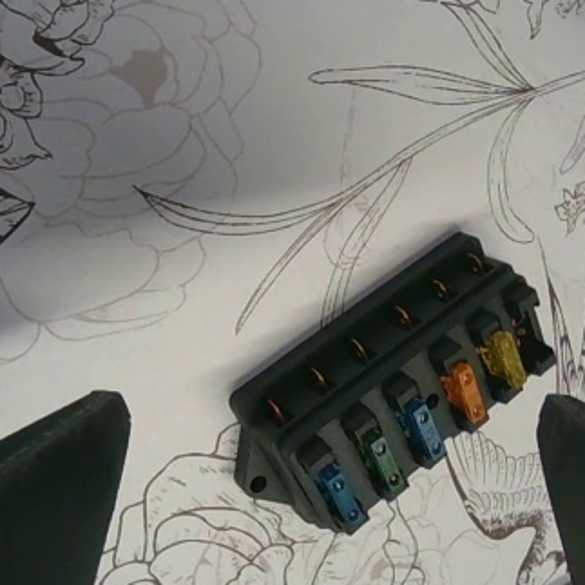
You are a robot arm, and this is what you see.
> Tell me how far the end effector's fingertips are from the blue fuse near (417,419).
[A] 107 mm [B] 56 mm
[B] 56 mm
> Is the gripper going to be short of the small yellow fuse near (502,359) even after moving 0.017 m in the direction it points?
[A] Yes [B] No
[A] Yes
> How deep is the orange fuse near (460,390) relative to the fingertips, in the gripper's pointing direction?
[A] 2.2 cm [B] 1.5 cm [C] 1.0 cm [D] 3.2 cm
[D] 3.2 cm
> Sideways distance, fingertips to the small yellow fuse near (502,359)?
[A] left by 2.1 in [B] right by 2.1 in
[B] right by 2.1 in
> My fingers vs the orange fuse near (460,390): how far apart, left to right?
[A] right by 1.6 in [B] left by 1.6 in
[A] right by 1.6 in
